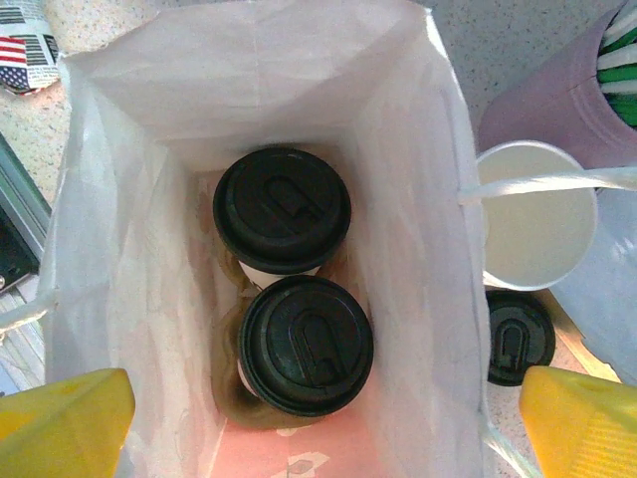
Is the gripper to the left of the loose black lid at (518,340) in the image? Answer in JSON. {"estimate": true}
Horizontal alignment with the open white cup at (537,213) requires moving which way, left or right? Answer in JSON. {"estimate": "right"}
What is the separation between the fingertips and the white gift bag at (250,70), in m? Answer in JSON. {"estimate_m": 0.121}
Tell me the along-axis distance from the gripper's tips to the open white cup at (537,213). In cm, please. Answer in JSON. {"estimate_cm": 17.3}
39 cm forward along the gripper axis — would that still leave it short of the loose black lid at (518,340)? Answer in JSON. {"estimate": false}
